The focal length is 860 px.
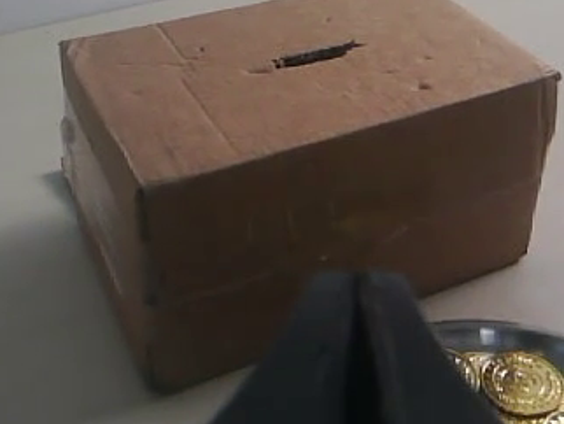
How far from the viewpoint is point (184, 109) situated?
1.162 feet

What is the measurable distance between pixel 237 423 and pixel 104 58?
333mm

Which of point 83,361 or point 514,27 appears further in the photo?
point 514,27

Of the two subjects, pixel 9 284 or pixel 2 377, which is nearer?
pixel 2 377

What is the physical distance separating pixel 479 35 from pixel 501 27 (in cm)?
25.8

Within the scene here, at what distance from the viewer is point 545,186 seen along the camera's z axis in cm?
47.9

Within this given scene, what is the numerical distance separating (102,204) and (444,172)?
0.146 metres

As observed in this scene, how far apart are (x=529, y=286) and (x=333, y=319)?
33.8 cm

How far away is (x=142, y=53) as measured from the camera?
1.303 ft

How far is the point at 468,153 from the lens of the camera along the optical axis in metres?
0.371

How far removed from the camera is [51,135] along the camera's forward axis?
0.539m

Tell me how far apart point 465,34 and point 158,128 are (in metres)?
0.157

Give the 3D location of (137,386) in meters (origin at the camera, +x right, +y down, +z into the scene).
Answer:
(-0.060, 0.072, 0.382)

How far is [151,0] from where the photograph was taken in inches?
27.37

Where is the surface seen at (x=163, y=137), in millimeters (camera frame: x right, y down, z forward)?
(-46, -29, 338)

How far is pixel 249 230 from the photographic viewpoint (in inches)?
13.38

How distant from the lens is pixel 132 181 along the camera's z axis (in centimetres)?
32.0

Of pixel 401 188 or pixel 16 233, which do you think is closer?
pixel 401 188

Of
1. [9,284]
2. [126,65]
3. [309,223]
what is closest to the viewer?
[309,223]

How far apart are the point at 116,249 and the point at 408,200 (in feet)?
0.406

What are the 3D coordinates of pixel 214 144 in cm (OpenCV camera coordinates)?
(-2.6, -2.6, 33.3)

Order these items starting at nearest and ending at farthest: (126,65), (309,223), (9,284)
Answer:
1. (309,223)
2. (126,65)
3. (9,284)

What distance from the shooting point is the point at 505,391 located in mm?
354
